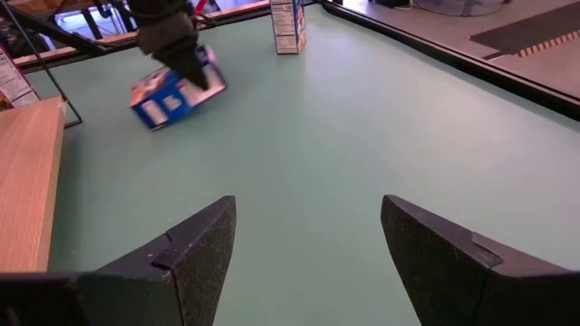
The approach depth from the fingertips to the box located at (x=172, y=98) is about 30 cm.
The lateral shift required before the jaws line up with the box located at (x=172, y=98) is 16 cm to the left.
